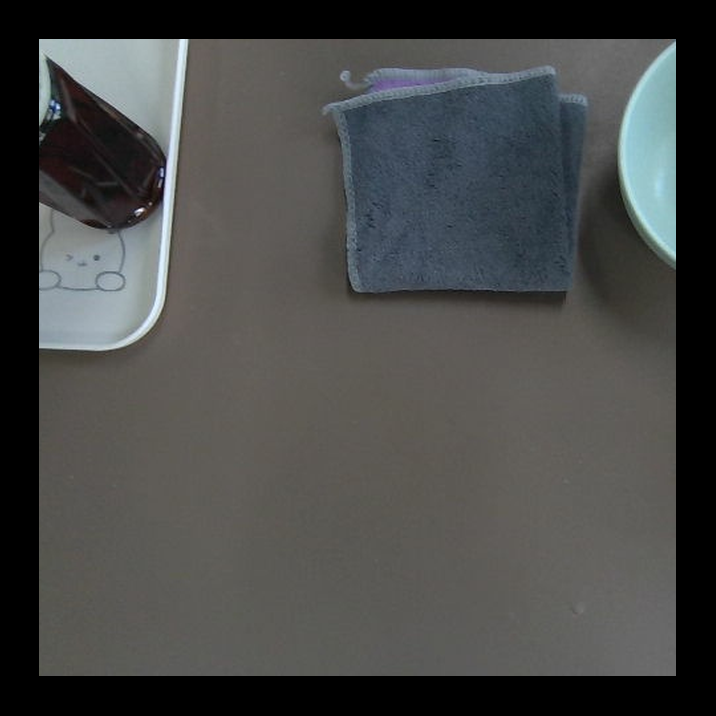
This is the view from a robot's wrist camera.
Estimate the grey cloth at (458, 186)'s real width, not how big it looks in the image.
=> It's about 13.2 cm across.
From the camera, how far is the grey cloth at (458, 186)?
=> Roughly 34.2 cm from the viewpoint.
